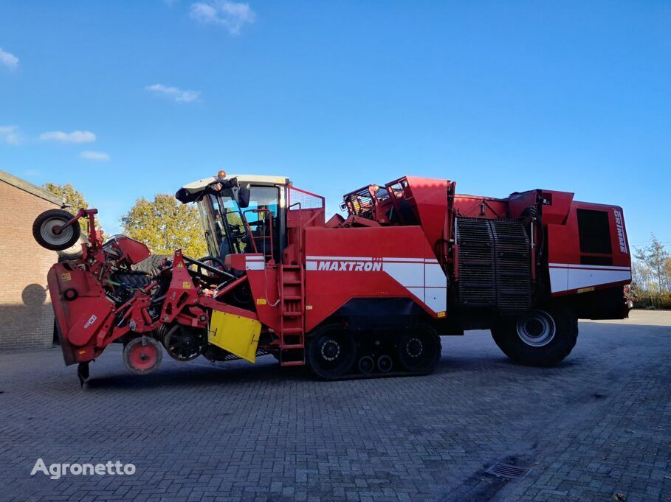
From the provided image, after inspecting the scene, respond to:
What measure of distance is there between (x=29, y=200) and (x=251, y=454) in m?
11.9

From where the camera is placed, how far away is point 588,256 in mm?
9750

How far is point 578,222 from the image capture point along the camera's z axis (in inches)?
384

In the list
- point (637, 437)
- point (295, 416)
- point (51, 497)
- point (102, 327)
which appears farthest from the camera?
point (102, 327)

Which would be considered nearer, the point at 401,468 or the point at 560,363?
the point at 401,468

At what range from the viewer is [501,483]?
3.98 m

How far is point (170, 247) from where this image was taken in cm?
3112

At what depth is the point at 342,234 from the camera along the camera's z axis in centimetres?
819

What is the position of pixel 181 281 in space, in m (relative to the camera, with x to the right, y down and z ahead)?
(-2.51, 0.51, 7.71)

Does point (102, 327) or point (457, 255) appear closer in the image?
point (102, 327)

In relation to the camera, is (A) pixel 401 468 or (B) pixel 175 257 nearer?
(A) pixel 401 468

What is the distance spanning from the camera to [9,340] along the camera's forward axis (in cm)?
1245

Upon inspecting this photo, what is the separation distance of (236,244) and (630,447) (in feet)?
21.3

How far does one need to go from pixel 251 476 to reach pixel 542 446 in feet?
9.74

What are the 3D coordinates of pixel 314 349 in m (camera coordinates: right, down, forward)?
(-0.35, 1.68, 8.08)

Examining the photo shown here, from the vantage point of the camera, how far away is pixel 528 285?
9172 millimetres

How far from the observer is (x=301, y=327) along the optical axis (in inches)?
310

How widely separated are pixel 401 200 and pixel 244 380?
4.36 meters

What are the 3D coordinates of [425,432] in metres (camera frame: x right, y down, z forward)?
(1.01, 2.03, 5.30)

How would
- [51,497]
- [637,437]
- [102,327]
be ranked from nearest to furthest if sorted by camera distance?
1. [51,497]
2. [637,437]
3. [102,327]

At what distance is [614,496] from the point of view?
12.0ft

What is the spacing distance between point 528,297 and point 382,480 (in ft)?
20.5

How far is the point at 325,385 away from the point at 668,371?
6.33 meters
